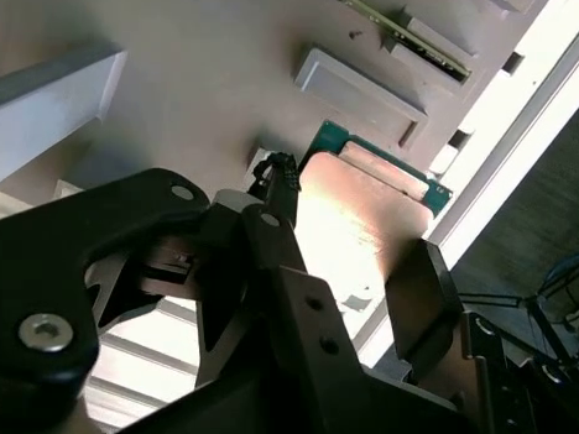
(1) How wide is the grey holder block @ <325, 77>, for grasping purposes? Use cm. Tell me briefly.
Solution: About 1.6 centimeters, judging by the image.
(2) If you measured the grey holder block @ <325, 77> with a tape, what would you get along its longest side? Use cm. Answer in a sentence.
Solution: It's 5.7 centimeters long.
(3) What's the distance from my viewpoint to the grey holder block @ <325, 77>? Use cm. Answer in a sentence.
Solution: The grey holder block @ <325, 77> sits about 20.0 centimeters away.
